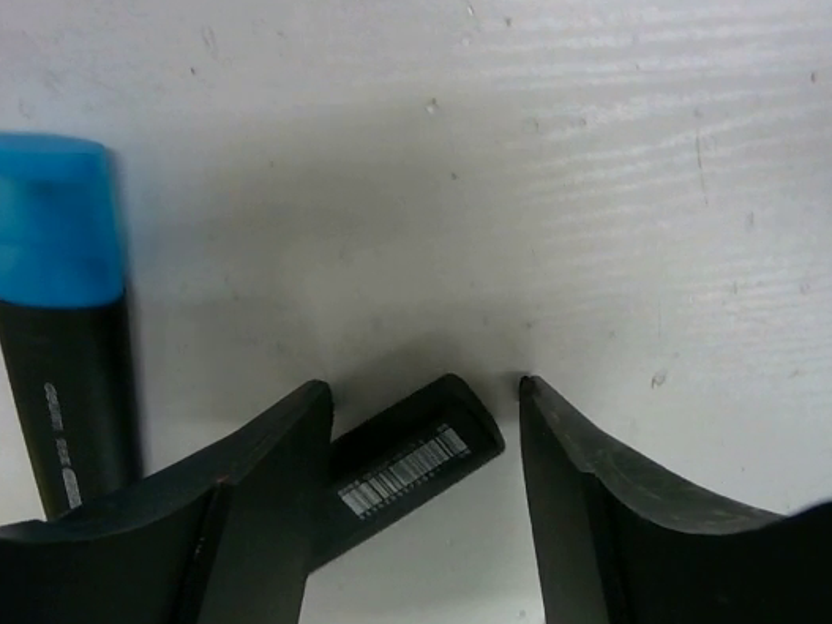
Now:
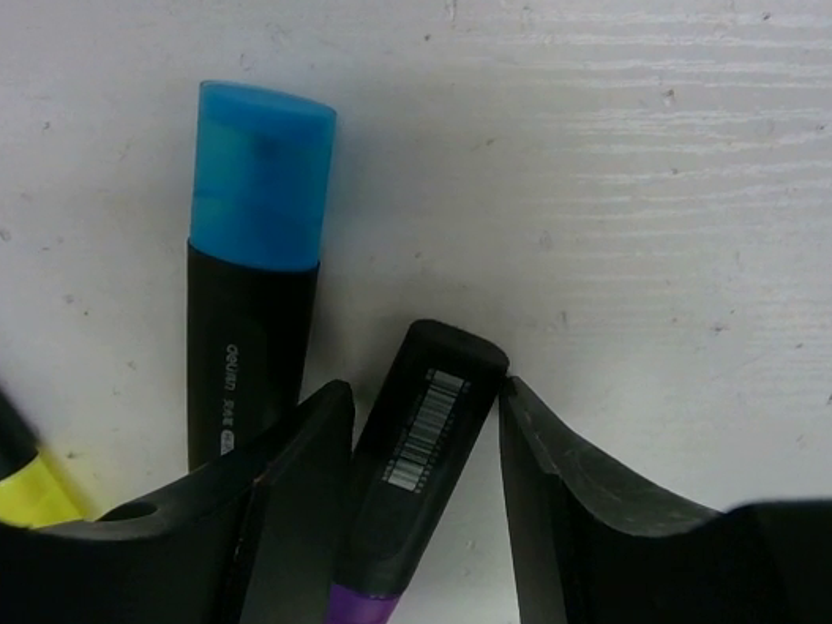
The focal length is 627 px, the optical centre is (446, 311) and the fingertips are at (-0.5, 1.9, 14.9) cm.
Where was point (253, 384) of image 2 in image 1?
[80, 421]
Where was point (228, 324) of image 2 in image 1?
[41, 365]
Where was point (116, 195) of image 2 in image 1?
out of view
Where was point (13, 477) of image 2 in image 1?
out of view
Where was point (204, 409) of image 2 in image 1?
[41, 451]
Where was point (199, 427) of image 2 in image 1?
[42, 468]
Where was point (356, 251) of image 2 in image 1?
[165, 280]
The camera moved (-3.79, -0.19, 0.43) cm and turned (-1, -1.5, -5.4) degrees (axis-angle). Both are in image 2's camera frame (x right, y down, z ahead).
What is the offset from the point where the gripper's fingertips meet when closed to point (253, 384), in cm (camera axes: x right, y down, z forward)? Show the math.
In image 1: (80, 421)
Lens distortion: small
With the camera's turn undone = (80, 421) rotated by (1, 1.5, 5.4) degrees = (94, 375)
Parallax in x = 94 - 253 = -159 px
Pixels from centre = 94 - 446 = -352 px
Depth = (focal length * move right - pixels from centre * move ahead) / parallax = (627 * (-3.79) - (-352) * 0.43) / (-159) = (-2376.33 - (-151.36)) / (-159) = -2224.97 / (-159) = 14.0 cm
Right of the camera = (x - centre x) * depth / focal length = (253 - 446) * 14.0 / 627 = -4.3 cm
Down from the camera = (y - centre y) * depth / focal length = (384 - 311) * 14.0 / 627 = 1.6 cm
Offset = (right, down, depth) - fingertips = (-4.3, 1.6, 14.0) - (-0.5, 1.9, 14.9) = (-3.8, -0.3, -0.9) cm
If I closed now, would that point be between the fingertips? maybe
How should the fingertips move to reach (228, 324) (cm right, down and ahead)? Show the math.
In image 1: (41, 365)
Lens distortion: small
With the camera's turn undone = (41, 365) rotated by (1, 1.5, 5.4) degrees = (61, 316)
Parallax in x = 61 - 228 = -167 px
Pixels from centre = 61 - 446 = -385 px
Depth = (focal length * move right - pixels from centre * move ahead) / parallax = (627 * (-3.79) - (-385) * 0.43) / (-167) = (-2376.33 - (-165.55)) / (-167) = -2210.78 / (-167) = 13.2 cm
Right of the camera = (x - centre x) * depth / focal length = (228 - 446) * 13.2 / 627 = -4.6 cm
Down from the camera = (y - centre y) * depth / focal length = (324 - 311) * 13.2 / 627 = 0.3 cm
Offset = (right, down, depth) - fingertips = (-4.6, 0.3, 13.2) - (-0.5, 1.9, 14.9) = (-4.1, -1.6, -1.7) cm
If I closed now, would that point be between the fingertips? no
